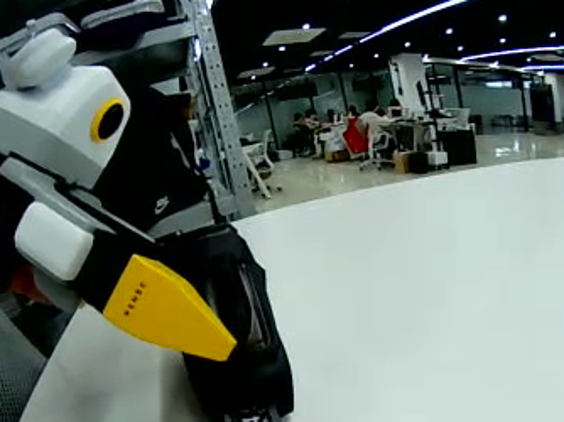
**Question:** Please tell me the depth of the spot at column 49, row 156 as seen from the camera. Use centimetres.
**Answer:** 14.9

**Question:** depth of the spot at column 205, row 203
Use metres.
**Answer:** 1.042

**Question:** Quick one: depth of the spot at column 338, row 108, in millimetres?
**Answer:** 6108

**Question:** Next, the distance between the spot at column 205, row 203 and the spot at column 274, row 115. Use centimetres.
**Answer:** 540.1

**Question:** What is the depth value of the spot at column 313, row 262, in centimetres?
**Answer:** 33.7

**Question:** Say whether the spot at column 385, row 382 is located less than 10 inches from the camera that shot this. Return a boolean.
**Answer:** True

